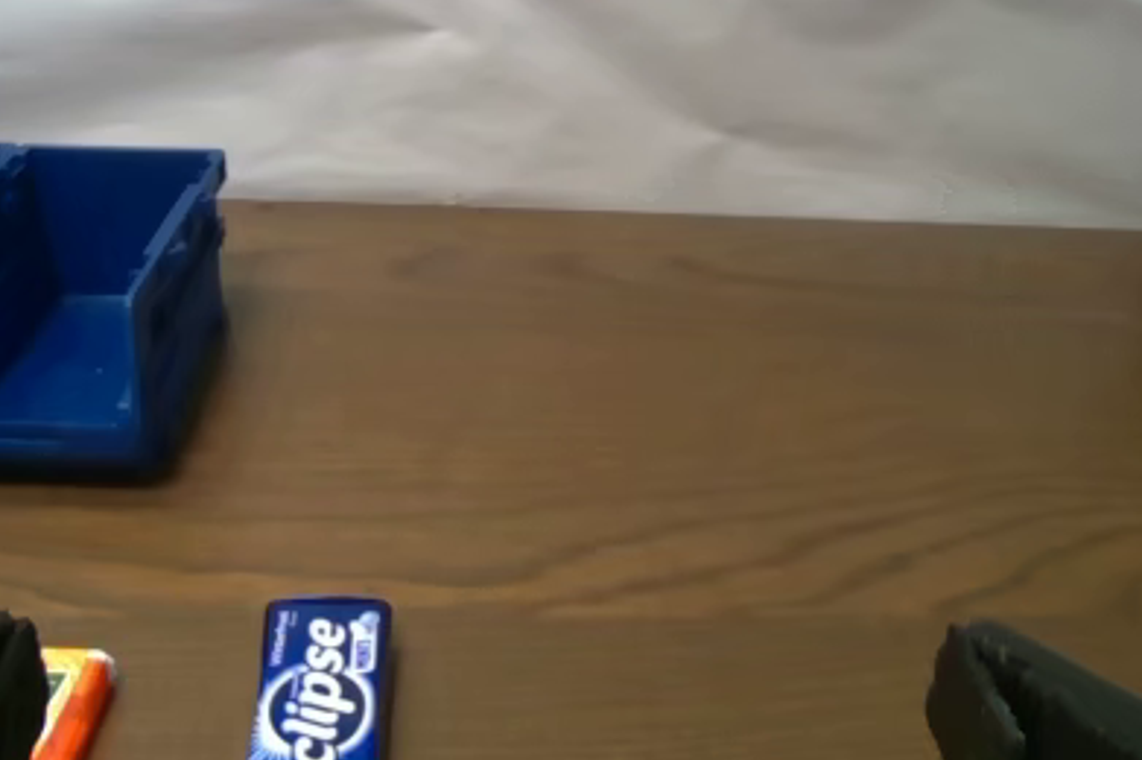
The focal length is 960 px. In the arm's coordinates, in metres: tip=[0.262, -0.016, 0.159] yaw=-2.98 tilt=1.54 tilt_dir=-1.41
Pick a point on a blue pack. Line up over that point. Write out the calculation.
Blue pack: at (313, 726)
Where the gripper would land: below the picture
Offset right in the picture ≈ -0.043 m
Offset up in the picture ≈ 0.097 m
Picture right, in the arm's axes = (cos(yaw), sin(yaw)) = (cos(-2.98), sin(-2.98)) = (-0.987, -0.161)
Picture up, in the arm's axes = (-sin(yaw), cos(yaw)) = (0.161, -0.987)
Move = offset right × picture right + offset up × picture up = -0.043 × (-0.987, -0.161) + 0.097 × (0.161, -0.987) = (0.058, -0.089) m
Target = tip + move = (0.262, -0.016) + (0.058, -0.089) = (0.320, -0.105) m
Distance to move = √(0.058² + (-0.089)²) = 0.106 m
Lined up before moving (within 0.02 m)? 0.106 ≥ 0.02, so no
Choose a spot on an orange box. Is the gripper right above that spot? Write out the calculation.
Orange box: at (59, 735)
Where the gripper would land: below the picture
Offset right in the picture ≈ -0.041 m
Offset up in the picture ≈ -0.013 m (as if seen from straight overhead; perspective puts the point's pixel above the landing spot)
Picture right, in the arm's axes = (cos(yaw), sin(yaw)) = (cos(-2.98), sin(-2.98)) = (-0.987, -0.161)
Picture up, in the arm's axes = (-sin(yaw), cos(yaw)) = (0.161, -0.987)
Move = offset right × picture right + offset up × picture up = -0.041 × (-0.987, -0.161) + (-0.013) × (0.161, -0.987) = (0.038, 0.019) m
Target = tip + move = (0.262, -0.016) + (0.038, 0.019) = (0.300, 0.003) m
Distance to move = √(0.038² + 0.019²) = 0.042 m
Lined up (within 0.02 m)? 0.042 ≥ 0.02, so no
